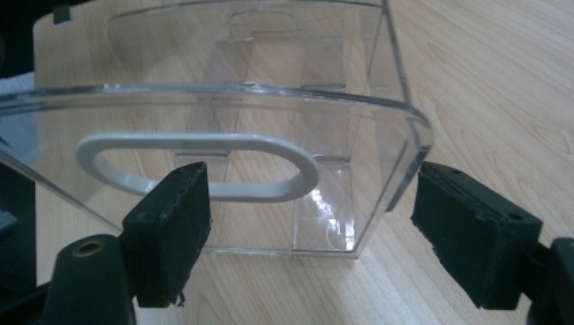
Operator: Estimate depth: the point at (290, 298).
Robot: It's 0.182 m away.
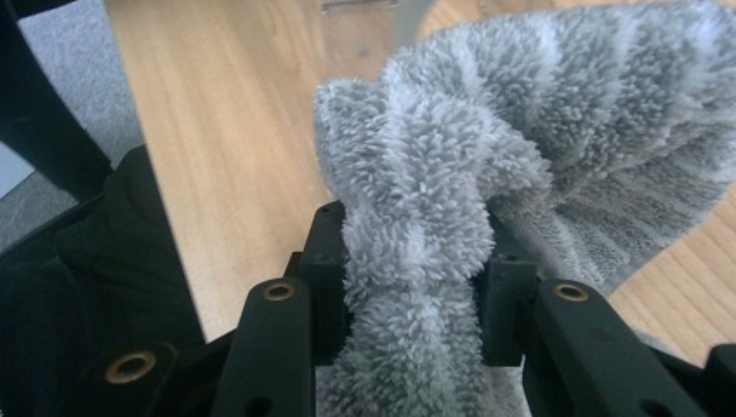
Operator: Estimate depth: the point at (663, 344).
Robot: It's 0.152 m away.
